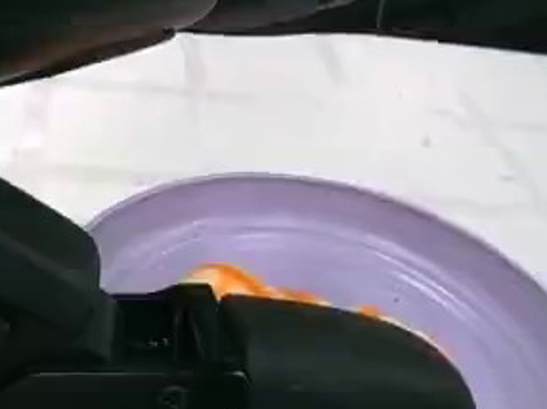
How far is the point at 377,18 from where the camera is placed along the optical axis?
763 millimetres

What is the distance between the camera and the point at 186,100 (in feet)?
1.42

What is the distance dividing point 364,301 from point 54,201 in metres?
0.14

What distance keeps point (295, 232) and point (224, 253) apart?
0.04m

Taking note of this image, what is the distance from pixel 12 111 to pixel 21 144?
33 mm

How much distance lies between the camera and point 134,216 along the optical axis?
0.29 m

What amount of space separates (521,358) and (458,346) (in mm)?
23

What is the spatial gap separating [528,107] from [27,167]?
0.33m

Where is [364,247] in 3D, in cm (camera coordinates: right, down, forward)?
(3.9, 1.9, 32.7)

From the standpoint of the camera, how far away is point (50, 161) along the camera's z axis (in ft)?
1.17

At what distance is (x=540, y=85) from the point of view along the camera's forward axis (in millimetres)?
548

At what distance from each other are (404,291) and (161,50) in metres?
0.25

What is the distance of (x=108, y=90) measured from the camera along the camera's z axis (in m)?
0.42

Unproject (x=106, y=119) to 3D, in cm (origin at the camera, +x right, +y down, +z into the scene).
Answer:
(-8.9, -4.5, 39.7)

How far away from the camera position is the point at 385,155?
1.382ft

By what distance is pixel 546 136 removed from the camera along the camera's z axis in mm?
480

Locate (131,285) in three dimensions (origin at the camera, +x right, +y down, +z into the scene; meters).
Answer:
(-0.053, 0.030, 0.279)

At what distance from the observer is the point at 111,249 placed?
280mm
